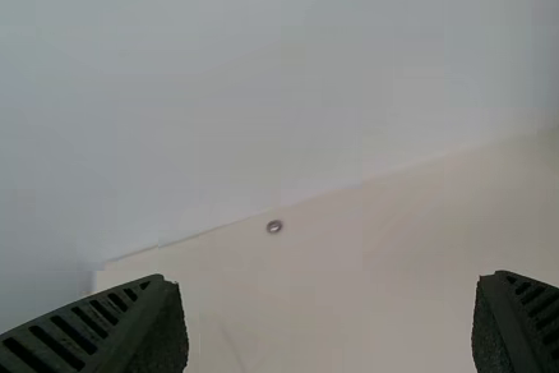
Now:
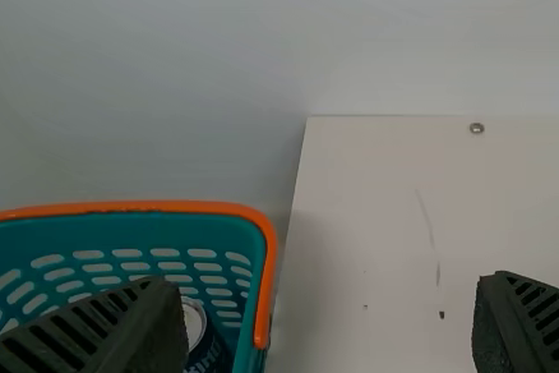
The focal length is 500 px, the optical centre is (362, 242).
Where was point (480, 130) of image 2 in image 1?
[278, 228]
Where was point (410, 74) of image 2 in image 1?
[181, 199]
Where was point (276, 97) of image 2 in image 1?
[48, 262]
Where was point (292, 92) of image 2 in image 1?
[64, 252]
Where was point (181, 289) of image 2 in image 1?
out of view
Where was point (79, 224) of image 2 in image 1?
out of view
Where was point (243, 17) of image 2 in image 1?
out of view
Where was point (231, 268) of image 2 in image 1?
out of view
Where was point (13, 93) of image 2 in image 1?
out of view
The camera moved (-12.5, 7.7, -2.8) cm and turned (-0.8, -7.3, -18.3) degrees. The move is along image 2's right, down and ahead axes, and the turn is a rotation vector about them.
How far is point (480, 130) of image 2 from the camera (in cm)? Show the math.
Same point in image 1: (278, 228)
Lens distortion: small
Without the rotation = (278, 228) rotated by (0.8, 7.3, 18.3) degrees = (351, 206)
Shift in x = 351 - 480 = -129 px
Pixels from centre = 351 - 362 = -11 px
Depth = (focal length * move right - pixels from centre * move ahead) / shift = (500 * (-12.5) - (-11) * (-2.8)) / (-129) = (-6250 - 30.8) / (-129) = -6280.8 / (-129) = 48.7 cm
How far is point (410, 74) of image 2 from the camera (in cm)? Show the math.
Same point in image 1: (181, 199)
Lens distortion: small
Without the rotation = (181, 199) rotated by (0.8, 7.3, 18.3) degrees = (272, 151)
Shift in x = 272 - 410 = -138 px
Pixels from centre = 272 - 362 = -90 px
Depth = (focal length * move right - pixels from centre * move ahead) / shift = (500 * (-12.5) - (-90) * (-2.8)) / (-138) = (-6250 - 252) / (-138) = -6502 / (-138) = 47.1 cm
